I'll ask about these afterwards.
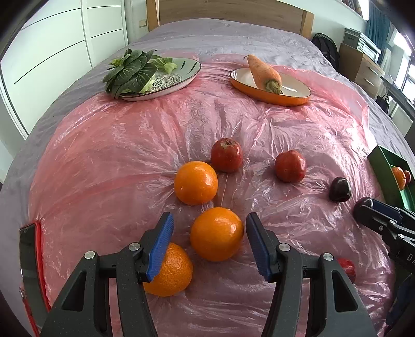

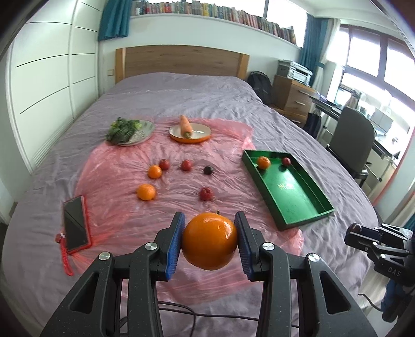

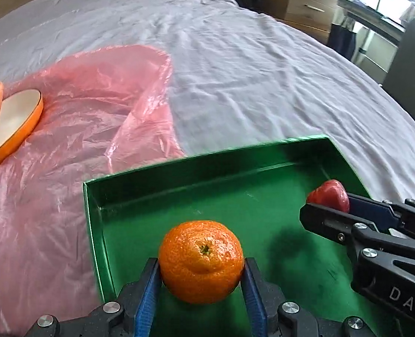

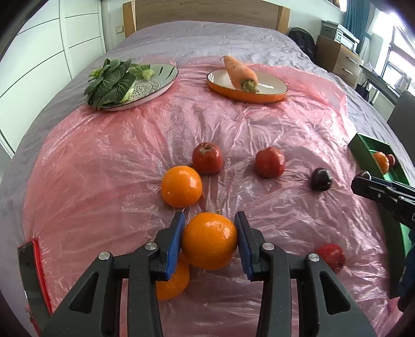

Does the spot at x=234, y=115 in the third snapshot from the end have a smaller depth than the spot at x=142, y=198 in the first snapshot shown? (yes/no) No
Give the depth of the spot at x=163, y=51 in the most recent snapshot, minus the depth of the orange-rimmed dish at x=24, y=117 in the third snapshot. 22.9 centimeters
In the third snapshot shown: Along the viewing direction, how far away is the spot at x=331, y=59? 45.3 centimeters
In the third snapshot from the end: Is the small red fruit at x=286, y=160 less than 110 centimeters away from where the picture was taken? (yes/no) Yes
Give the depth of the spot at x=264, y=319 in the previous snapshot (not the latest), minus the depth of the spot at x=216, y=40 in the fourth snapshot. -55.9 centimeters
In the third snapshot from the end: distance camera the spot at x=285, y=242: 30.6 centimeters
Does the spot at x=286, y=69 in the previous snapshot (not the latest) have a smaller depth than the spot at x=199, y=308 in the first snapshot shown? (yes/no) No
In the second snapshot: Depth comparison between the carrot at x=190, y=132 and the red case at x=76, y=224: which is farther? The carrot
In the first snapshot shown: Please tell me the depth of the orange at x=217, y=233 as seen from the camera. 9.8 centimeters
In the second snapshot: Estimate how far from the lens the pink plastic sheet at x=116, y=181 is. 38.1 centimeters
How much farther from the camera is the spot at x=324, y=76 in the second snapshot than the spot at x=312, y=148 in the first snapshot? 134.6 centimeters
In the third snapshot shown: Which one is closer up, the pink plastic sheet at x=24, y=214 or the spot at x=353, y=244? The spot at x=353, y=244
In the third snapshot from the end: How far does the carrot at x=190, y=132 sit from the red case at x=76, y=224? 48.5 centimeters
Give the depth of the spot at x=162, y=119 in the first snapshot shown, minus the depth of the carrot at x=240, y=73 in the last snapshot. -5.6 centimeters
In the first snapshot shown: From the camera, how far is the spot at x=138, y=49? 51.8 centimeters
